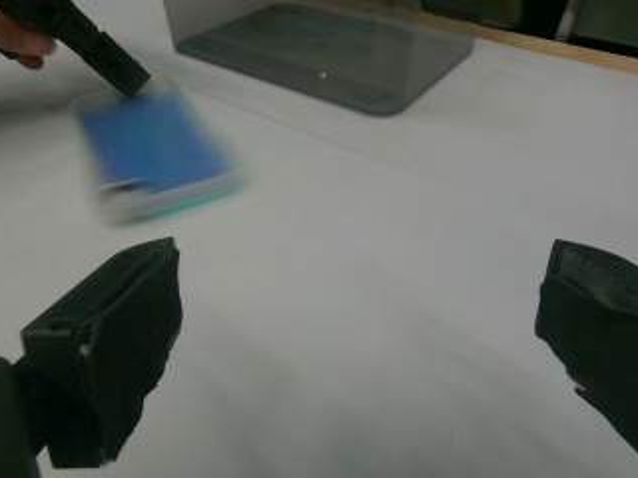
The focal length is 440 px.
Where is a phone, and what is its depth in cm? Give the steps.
Pixel: (166, 172)
Opposite edges: (95, 163), (207, 135)
Apparent size = √((207 − 95)² + (163 − 135)²) = 115 px
Real size ≈ 6.9 cm
Depth = focal length × real size ÷ apparent size = 440 × 6.9 ÷ 115 = 26.4 cm
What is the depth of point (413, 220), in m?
0.22
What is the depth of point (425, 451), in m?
0.14
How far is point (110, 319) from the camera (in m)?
0.07
